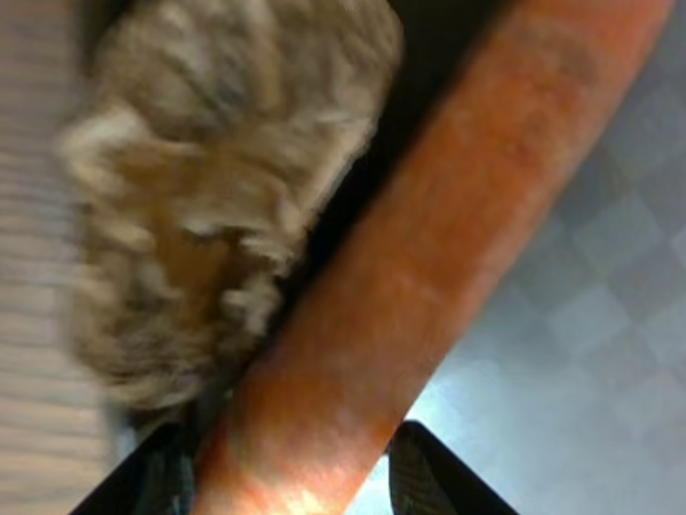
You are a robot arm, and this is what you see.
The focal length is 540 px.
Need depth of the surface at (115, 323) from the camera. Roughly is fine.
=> Somewhere near 0.07 m.
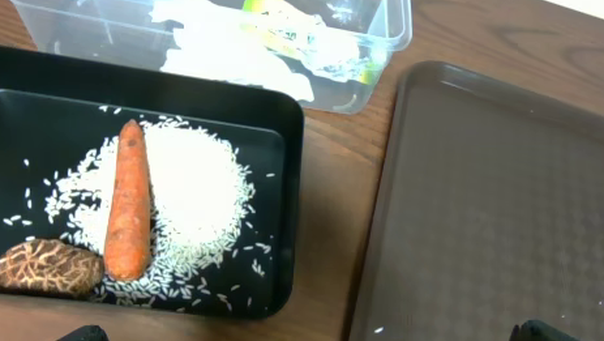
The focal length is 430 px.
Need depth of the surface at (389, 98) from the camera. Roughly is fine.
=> Somewhere near 0.43 m.
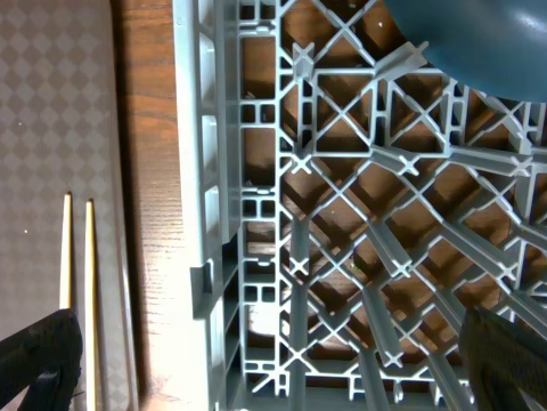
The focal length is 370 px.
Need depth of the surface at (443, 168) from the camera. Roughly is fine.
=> Somewhere near 0.25 m.
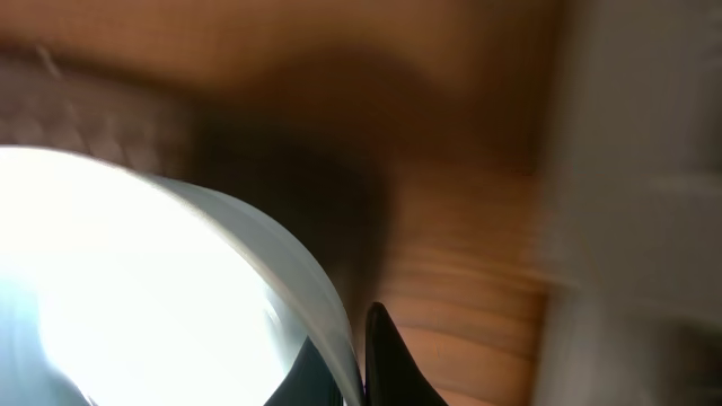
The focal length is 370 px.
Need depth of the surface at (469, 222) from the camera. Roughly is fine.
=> Somewhere near 0.17 m.
